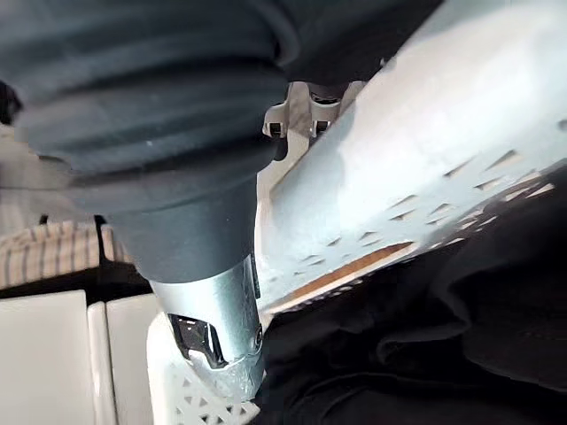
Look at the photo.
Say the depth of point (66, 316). 0.296 m
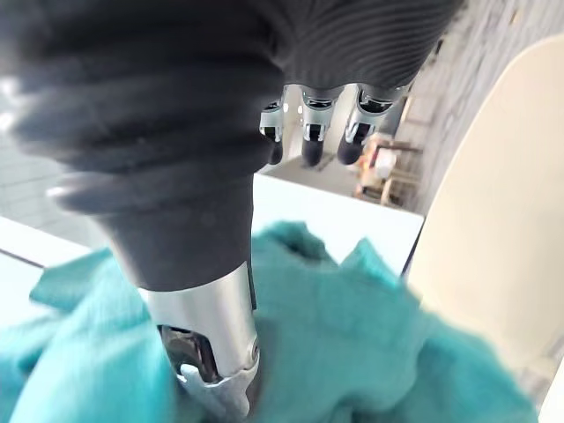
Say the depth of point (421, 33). 0.070 m
